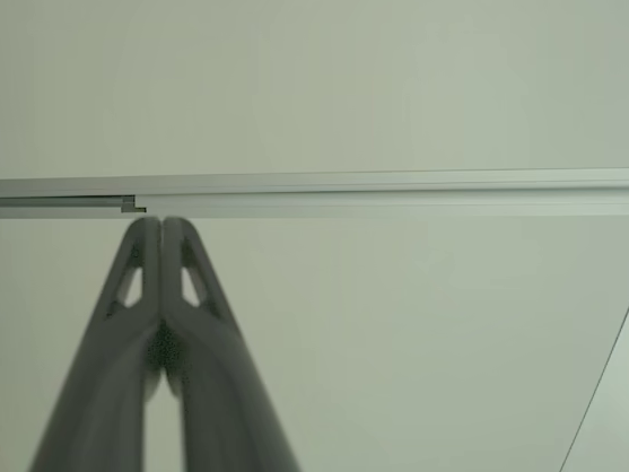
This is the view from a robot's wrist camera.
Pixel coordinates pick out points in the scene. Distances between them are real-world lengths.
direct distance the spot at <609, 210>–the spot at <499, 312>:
21 cm
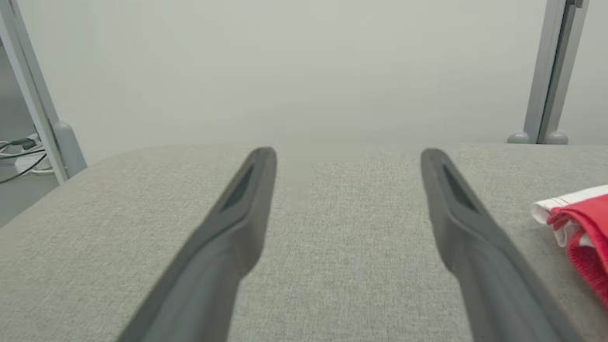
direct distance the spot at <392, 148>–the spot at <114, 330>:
29 cm
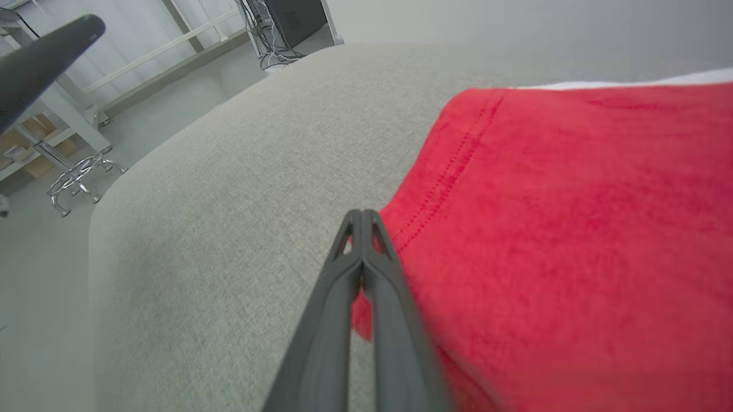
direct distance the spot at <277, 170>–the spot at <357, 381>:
17 cm
